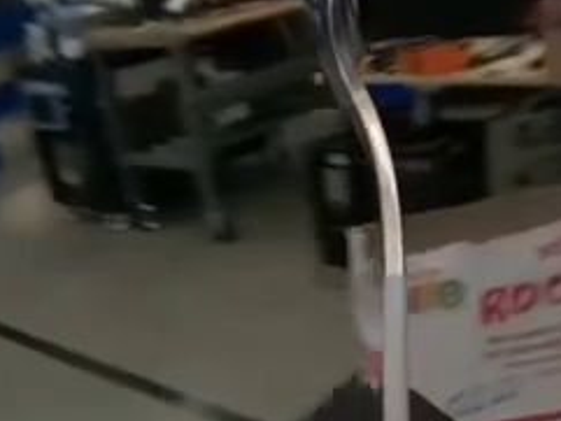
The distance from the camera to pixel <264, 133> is 4.43 m.
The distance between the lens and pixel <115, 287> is 3.58 m.
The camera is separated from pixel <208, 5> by 4.16 m.
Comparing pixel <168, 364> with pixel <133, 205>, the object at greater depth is pixel <133, 205>.
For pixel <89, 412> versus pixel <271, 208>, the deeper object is pixel <271, 208>.
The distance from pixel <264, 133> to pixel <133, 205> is 0.86 m.
